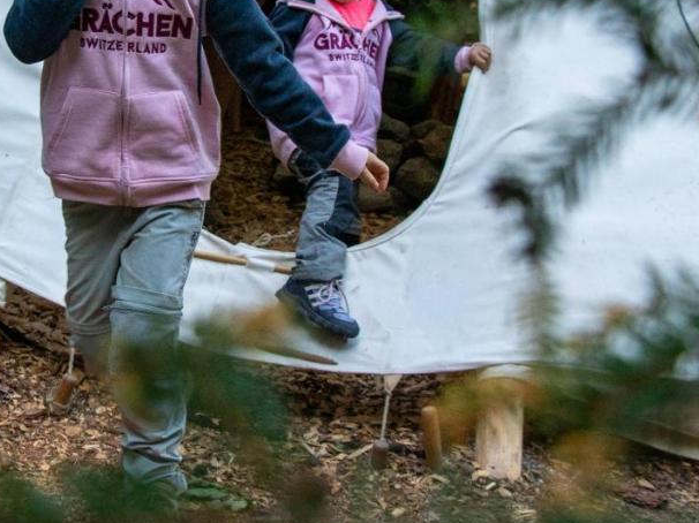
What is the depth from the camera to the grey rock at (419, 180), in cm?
552.0
